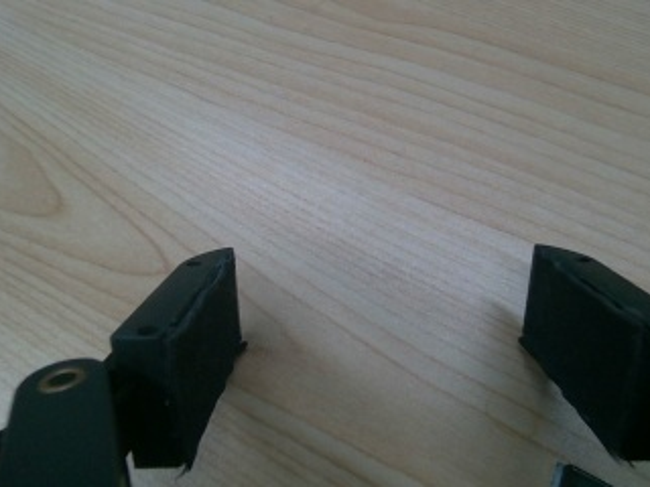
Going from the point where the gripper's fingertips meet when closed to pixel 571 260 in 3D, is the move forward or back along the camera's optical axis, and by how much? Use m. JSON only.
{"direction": "back", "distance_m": 0.033}

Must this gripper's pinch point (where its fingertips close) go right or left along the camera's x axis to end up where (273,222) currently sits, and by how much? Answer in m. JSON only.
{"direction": "left", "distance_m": 0.029}

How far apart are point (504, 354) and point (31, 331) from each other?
11.6 cm

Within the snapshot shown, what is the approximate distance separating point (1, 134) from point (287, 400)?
0.127m

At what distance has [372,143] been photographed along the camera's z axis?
13.8cm

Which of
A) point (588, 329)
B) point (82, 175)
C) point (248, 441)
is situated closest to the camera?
point (588, 329)

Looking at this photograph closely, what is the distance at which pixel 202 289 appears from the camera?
0.075 m

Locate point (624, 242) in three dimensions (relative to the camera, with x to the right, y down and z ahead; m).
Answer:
(0.083, 0.000, 0.118)

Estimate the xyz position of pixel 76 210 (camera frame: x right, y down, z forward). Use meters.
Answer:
(-0.071, -0.010, 0.130)

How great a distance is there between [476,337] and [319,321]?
0.039m

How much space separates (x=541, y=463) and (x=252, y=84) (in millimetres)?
139

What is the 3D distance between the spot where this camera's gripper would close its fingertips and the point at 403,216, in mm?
21

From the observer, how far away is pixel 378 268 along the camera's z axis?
0.117 metres

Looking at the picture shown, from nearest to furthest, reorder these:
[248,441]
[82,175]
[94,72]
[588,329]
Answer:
[588,329] → [248,441] → [82,175] → [94,72]

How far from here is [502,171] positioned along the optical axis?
0.131 m

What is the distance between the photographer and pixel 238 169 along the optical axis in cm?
13.5

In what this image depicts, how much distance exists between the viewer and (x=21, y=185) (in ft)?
0.442

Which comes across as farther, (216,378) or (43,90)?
(43,90)

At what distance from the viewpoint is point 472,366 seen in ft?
0.340

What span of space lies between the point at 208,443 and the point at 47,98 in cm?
12.8

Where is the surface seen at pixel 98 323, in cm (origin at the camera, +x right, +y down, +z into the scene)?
(-5.6, 2.0, 11.2)

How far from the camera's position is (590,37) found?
0.525ft

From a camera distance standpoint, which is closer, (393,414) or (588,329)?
(588,329)

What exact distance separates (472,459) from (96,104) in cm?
15.4

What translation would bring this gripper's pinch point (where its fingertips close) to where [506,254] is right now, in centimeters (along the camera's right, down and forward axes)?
(3.5, -0.3, 0.6)

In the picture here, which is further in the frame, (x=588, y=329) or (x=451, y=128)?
(x=451, y=128)

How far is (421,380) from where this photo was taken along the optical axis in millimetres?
102
